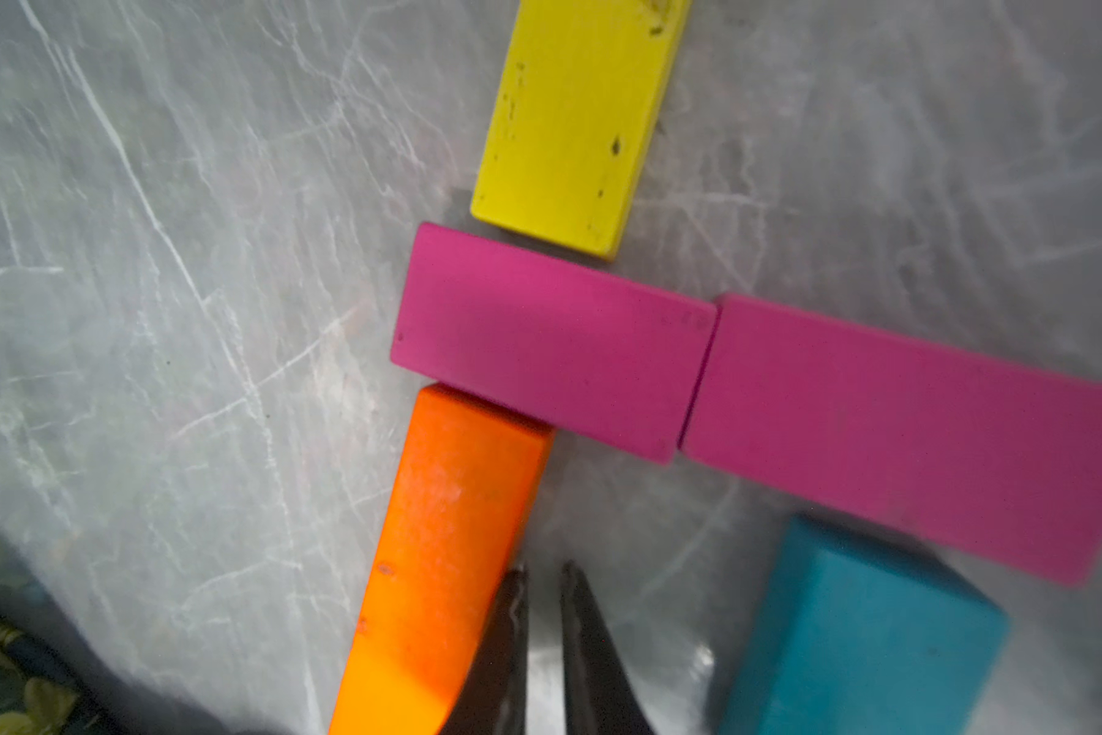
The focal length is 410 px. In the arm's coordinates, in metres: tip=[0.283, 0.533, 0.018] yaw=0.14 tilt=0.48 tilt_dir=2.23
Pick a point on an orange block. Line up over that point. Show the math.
Orange block: pixel (448, 558)
Where the gripper would land: (533, 587)
Offset right in the picture ≈ -0.016 m
Offset up in the picture ≈ 0.011 m
Picture right, in the arm's axes = (cos(yaw), sin(yaw)) = (cos(0.14), sin(0.14)) = (0.990, 0.140)
Picture up, in the arm's axes = (-sin(yaw), cos(yaw)) = (-0.140, 0.990)
Move = offset right · picture right + offset up · picture up = -0.016 · (0.990, 0.140) + 0.011 · (-0.140, 0.990) = (-0.017, 0.009) m
Goal = tip + move = (0.283, 0.533) + (-0.017, 0.009) = (0.266, 0.542) m
Distance to move = √((-0.017)² + 0.009²) = 0.019 m
Lined up to begin with (within 0.02 m)? 0.019 < 0.02, so yes
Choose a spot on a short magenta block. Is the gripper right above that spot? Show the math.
Short magenta block: pixel (549, 344)
Where the gripper would land: (533, 587)
Offset right in the picture ≈ 0.007 m
Offset up in the picture ≈ 0.054 m
Picture right, in the arm's axes = (cos(yaw), sin(yaw)) = (cos(0.14), sin(0.14)) = (0.990, 0.140)
Picture up, in the arm's axes = (-sin(yaw), cos(yaw)) = (-0.140, 0.990)
Move = offset right · picture right + offset up · picture up = 0.007 · (0.990, 0.140) + 0.054 · (-0.140, 0.990) = (-0.001, 0.054) m
Goal = tip + move = (0.283, 0.533) + (-0.001, 0.054) = (0.282, 0.587) m
Distance to move = √((-0.001)² + 0.054²) = 0.054 m
Lined up (within 0.02 m)? 0.054 ≥ 0.02, so no
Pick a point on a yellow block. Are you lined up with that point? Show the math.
Yellow block: pixel (577, 120)
Where the gripper would land: (533, 587)
Offset right in the picture ≈ 0.011 m
Offset up in the picture ≈ 0.091 m
Picture right, in the arm's axes = (cos(yaw), sin(yaw)) = (cos(0.14), sin(0.14)) = (0.990, 0.140)
Picture up, in the arm's axes = (-sin(yaw), cos(yaw)) = (-0.140, 0.990)
Move = offset right · picture right + offset up · picture up = 0.011 · (0.990, 0.140) + 0.091 · (-0.140, 0.990) = (-0.002, 0.092) m
Goal = tip + move = (0.283, 0.533) + (-0.002, 0.092) = (0.281, 0.625) m
Distance to move = √((-0.002)² + 0.092²) = 0.092 m
Lined up (within 0.02 m)? 0.092 ≥ 0.02, so no
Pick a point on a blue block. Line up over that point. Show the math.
Blue block: pixel (861, 635)
Where the gripper would land: (533, 587)
Offset right in the picture ≈ 0.060 m
Offset up in the picture ≈ 0.009 m (measured in the arm's xy plane; from this camera angle, the point appears below the landing spot)
Picture right, in the arm's axes = (cos(yaw), sin(yaw)) = (cos(0.14), sin(0.14)) = (0.990, 0.140)
Picture up, in the arm's axes = (-sin(yaw), cos(yaw)) = (-0.140, 0.990)
Move = offset right · picture right + offset up · picture up = 0.060 · (0.990, 0.140) + 0.009 · (-0.140, 0.990) = (0.058, 0.017) m
Goal = tip + move = (0.283, 0.533) + (0.058, 0.017) = (0.341, 0.550) m
Distance to move = √(0.058² + 0.017²) = 0.060 m
Lined up to begin with (within 0.02 m)? 0.060 ≥ 0.02, so no
